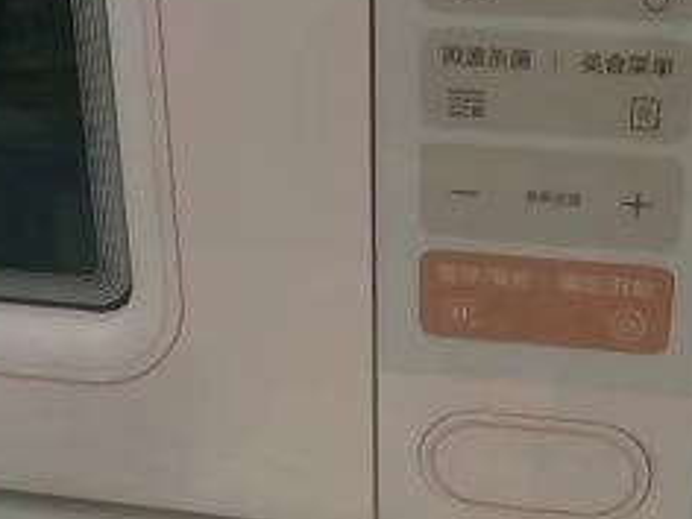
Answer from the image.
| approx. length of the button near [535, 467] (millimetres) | 58 |
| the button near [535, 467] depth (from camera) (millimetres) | 289 |
